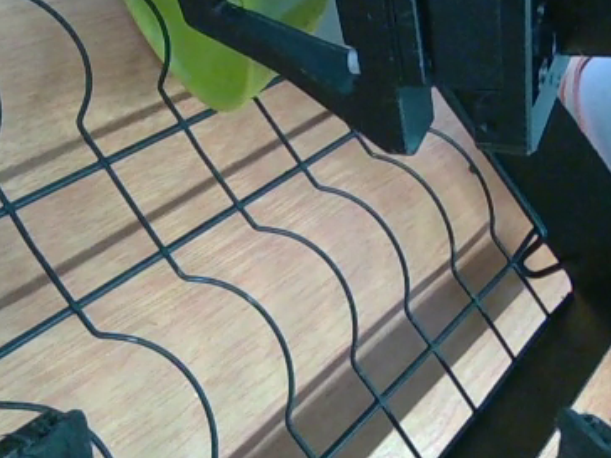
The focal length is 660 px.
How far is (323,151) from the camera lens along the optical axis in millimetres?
280

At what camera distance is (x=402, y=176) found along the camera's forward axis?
0.326m

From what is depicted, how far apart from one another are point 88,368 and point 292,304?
0.277 feet

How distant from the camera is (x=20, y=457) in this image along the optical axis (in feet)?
0.251

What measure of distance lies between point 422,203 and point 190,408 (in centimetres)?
15.4

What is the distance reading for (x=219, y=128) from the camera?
0.929ft

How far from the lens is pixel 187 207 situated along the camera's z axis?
0.863 feet

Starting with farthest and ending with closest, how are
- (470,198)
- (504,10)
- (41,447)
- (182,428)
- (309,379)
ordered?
(470,198), (309,379), (182,428), (504,10), (41,447)

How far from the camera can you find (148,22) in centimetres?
26.2

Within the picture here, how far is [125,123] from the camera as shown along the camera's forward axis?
0.861 ft

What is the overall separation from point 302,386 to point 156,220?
0.086 m

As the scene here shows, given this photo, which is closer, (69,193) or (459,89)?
(459,89)

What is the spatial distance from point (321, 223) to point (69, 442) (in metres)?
0.209

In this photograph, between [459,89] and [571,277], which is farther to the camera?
[571,277]

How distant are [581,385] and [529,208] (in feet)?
0.375

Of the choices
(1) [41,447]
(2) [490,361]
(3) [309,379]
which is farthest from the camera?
(2) [490,361]

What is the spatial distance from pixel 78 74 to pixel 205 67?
0.183 feet

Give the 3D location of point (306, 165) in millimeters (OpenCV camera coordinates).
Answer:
(0, -27, 273)

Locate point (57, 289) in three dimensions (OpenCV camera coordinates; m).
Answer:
(-0.085, 0.021, 0.227)

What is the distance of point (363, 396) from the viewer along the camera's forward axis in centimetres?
27.1

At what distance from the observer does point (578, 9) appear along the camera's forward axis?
0.148 m

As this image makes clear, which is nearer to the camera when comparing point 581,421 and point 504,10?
point 581,421

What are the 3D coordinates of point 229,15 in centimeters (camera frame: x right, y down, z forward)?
(-2.1, -5.8, 17.8)
